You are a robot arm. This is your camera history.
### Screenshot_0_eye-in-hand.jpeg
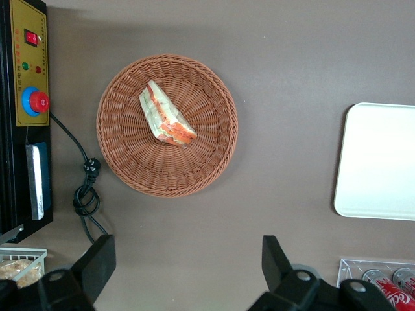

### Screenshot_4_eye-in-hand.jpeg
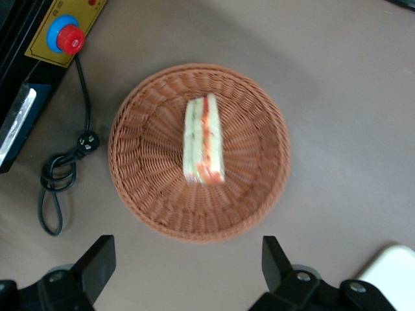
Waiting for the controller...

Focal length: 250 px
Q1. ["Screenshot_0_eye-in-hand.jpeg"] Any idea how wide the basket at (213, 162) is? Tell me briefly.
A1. Roughly 292 mm.

